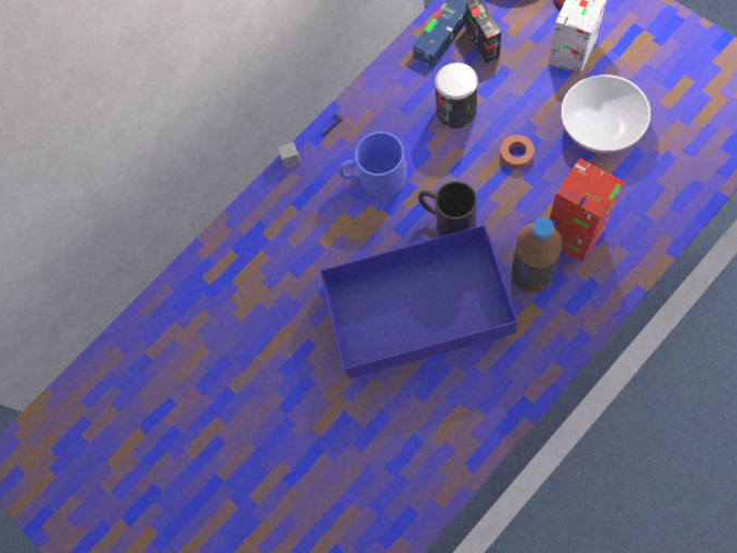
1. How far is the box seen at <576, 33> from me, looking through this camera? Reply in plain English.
From the viewpoint of this photo, the box seen at <576, 33> is 1.44 m away.
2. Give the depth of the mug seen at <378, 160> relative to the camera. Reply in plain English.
The mug seen at <378, 160> appears at a camera distance of 1.52 m.
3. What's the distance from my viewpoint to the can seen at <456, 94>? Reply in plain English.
In camera coordinates, the can seen at <456, 94> has a depth of 1.43 m.
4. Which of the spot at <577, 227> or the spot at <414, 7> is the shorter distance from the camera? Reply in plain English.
The spot at <577, 227> and the spot at <414, 7> differ in depth, and the closer of them is the spot at <577, 227>.
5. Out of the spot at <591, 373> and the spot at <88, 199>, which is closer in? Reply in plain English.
Of the two, the spot at <591, 373> and the spot at <88, 199>, the one nearest the camera is the spot at <88, 199>.
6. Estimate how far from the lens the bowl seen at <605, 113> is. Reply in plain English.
Seen from the camera, the bowl seen at <605, 113> lies at a depth of 1.50 m.
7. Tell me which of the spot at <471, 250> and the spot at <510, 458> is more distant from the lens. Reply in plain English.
Of the spot at <471, 250> and the spot at <510, 458>, the one farther from the camera is the spot at <510, 458>.
